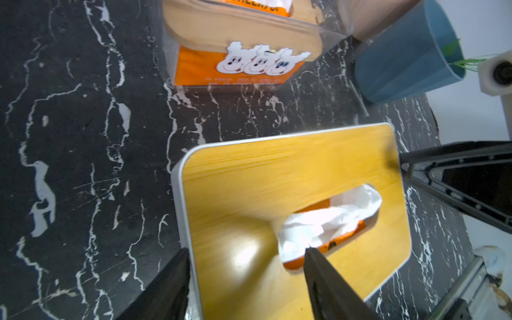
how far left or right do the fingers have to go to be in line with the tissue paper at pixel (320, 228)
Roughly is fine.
right by 5 centimeters
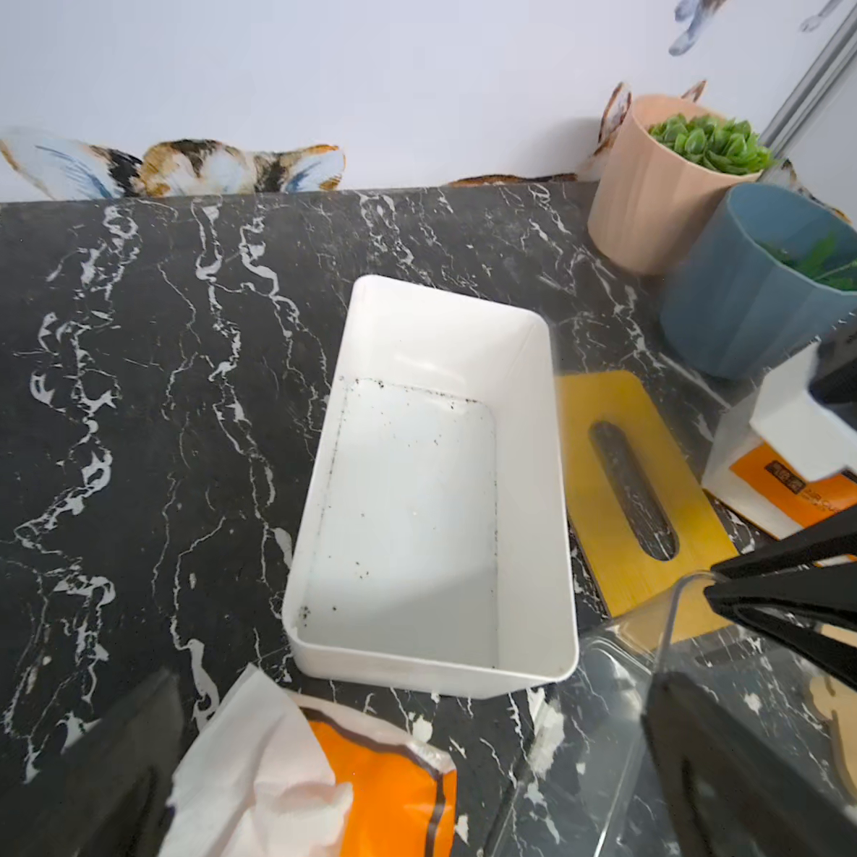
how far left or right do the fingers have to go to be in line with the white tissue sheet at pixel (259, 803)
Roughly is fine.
left by 6 centimeters
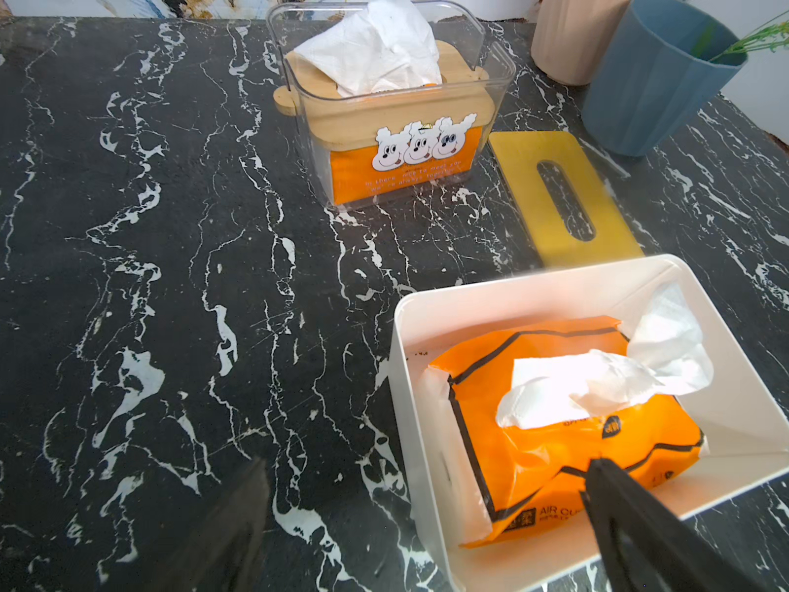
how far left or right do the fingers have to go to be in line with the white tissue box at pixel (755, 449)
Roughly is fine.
right by 19 centimeters
